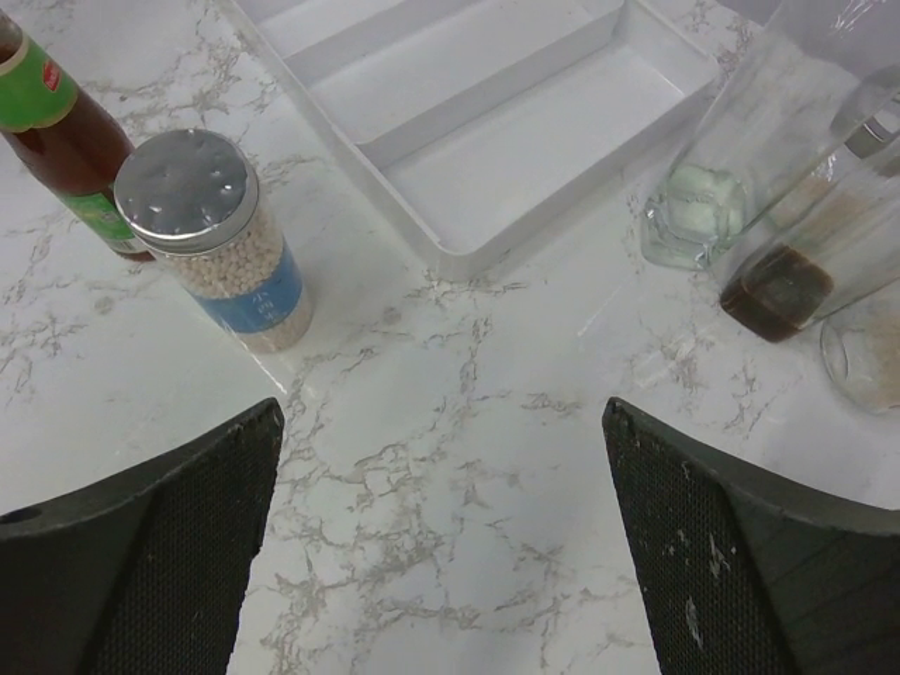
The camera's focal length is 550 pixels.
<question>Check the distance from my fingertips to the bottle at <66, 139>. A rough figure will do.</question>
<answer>26 cm</answer>
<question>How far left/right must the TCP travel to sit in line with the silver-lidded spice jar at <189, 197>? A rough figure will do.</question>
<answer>left: 11 cm</answer>
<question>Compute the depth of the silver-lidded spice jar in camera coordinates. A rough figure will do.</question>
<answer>23 cm</answer>
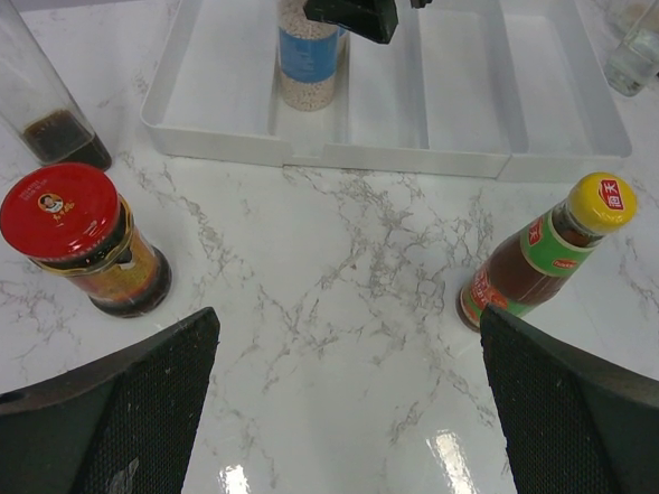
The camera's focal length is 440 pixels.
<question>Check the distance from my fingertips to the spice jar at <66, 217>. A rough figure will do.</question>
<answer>20 cm</answer>
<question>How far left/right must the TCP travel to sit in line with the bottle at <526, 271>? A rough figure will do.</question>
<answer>right: 12 cm</answer>
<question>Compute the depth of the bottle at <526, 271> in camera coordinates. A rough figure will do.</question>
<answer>29 cm</answer>
